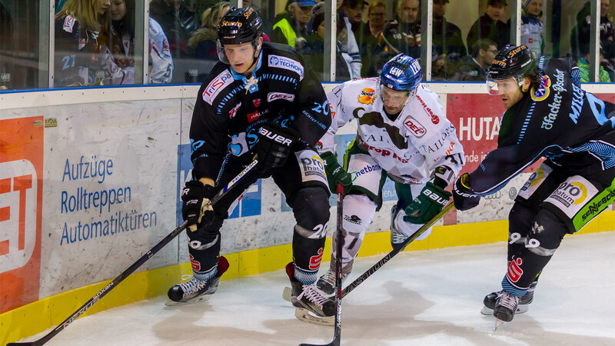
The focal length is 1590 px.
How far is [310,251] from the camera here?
22.5 feet

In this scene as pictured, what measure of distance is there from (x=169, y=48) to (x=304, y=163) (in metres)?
1.60

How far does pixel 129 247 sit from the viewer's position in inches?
297

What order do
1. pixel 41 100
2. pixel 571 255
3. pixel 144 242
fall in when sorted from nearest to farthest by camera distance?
pixel 41 100
pixel 144 242
pixel 571 255

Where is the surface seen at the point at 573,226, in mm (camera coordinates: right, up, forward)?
(1163, -233, 6953)

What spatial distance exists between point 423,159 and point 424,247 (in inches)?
92.7

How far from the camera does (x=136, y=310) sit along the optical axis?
7.30 meters

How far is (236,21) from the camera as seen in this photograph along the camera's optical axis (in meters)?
6.60

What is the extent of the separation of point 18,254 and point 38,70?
0.96 m

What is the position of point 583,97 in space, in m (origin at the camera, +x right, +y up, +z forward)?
(1.22, 0.34, 7.06)

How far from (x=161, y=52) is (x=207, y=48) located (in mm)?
531

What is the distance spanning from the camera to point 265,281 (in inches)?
338

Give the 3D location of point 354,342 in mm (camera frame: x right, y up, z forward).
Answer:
(196, -703, 6598)

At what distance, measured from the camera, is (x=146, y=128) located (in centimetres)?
767

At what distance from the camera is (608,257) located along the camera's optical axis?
9992 millimetres

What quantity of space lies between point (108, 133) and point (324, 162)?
3.48ft

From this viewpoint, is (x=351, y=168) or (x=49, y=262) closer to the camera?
(x=49, y=262)

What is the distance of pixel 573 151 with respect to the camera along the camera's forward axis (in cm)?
714

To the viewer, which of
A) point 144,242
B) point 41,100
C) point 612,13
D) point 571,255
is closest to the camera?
point 41,100

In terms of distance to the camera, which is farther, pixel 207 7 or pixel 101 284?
pixel 207 7

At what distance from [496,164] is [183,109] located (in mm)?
1949

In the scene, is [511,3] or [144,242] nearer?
[144,242]

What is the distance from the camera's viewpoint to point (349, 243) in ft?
25.8
